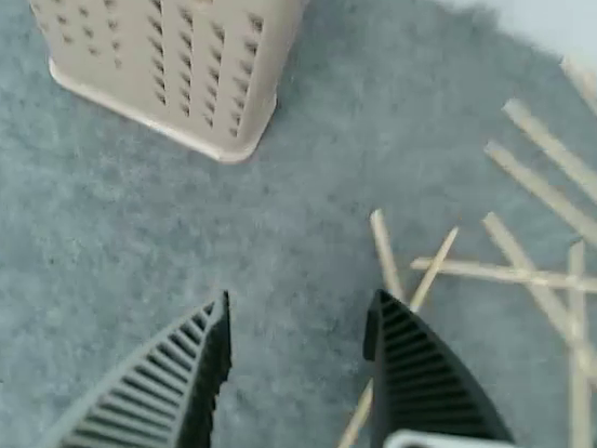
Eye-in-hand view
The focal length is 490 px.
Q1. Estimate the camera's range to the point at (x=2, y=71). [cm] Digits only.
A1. 32.3

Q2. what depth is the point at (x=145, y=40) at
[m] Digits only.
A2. 0.258

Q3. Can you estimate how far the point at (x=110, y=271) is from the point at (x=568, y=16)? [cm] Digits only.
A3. 41.2

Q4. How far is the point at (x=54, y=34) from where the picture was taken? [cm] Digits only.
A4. 28.4

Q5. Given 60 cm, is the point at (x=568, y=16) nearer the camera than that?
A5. Yes.

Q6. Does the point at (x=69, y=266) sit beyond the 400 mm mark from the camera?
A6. No.

